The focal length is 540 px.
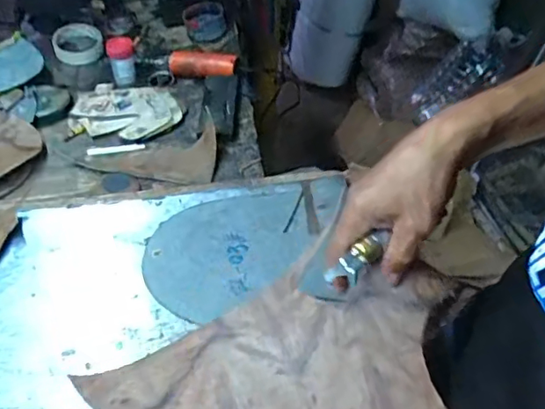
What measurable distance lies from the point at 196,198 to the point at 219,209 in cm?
3.4

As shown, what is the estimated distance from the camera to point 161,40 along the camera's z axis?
1.006m

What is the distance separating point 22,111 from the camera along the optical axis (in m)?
0.785

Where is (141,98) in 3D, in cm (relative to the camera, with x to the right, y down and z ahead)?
(-20.0, -16.1, 82.1)

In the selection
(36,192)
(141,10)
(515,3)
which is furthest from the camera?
(515,3)

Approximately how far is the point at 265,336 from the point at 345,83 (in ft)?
6.777

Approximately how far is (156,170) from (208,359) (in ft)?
1.011

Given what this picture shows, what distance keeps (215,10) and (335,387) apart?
0.752m

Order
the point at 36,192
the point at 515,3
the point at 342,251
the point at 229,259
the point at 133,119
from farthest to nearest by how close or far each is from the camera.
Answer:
the point at 515,3 > the point at 133,119 > the point at 36,192 > the point at 229,259 > the point at 342,251

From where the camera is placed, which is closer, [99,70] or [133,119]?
[133,119]

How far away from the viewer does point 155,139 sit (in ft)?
2.519

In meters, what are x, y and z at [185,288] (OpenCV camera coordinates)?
(-0.091, 0.087, 0.554)

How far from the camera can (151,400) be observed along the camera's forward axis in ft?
1.559

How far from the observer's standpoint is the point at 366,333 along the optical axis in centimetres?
46.2

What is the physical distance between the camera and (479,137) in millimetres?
412

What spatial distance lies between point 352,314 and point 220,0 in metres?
0.721

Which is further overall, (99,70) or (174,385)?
(99,70)

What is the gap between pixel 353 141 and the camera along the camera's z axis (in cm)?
181.8

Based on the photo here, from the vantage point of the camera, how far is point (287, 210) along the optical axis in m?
0.623

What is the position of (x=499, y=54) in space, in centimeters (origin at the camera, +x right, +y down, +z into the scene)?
(72.5, -48.1, 179.2)

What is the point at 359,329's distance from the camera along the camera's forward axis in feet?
1.522

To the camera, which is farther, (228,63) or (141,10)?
(141,10)

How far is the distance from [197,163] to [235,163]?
51 mm
